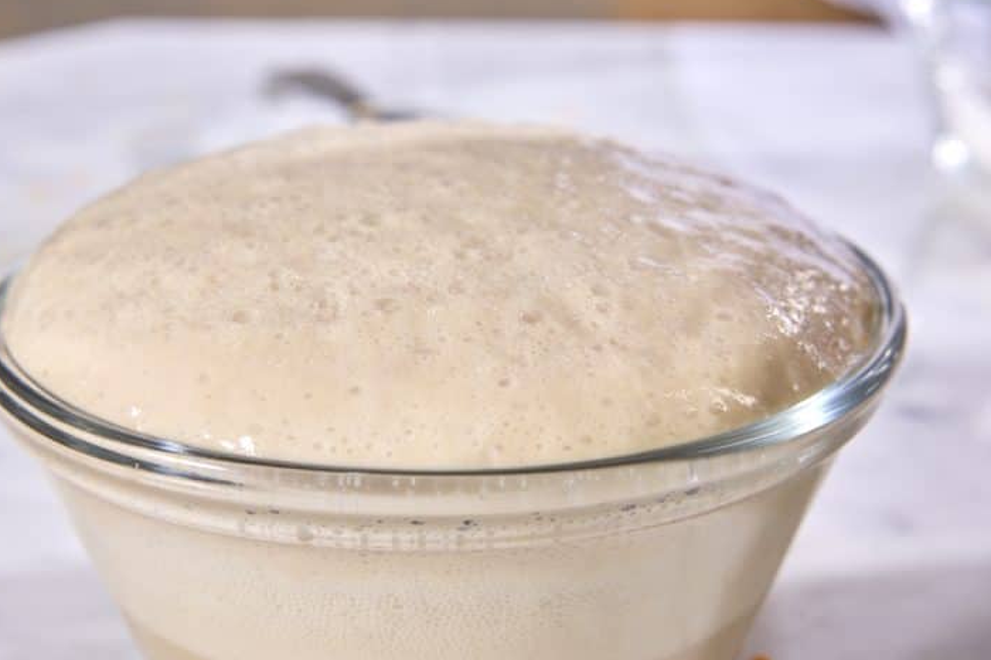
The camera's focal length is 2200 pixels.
### So how far is the small glass bowl near [442, 579] from the foamy yeast mixture near [438, 302] in millimeters?
Approx. 33 mm

### How long does the foamy yeast mixture measure from end to end in millimeters?
Approx. 103 mm

### What's the range from the camera to the small glass bowl near [442, 579] in millimeters?
Approx. 247 mm

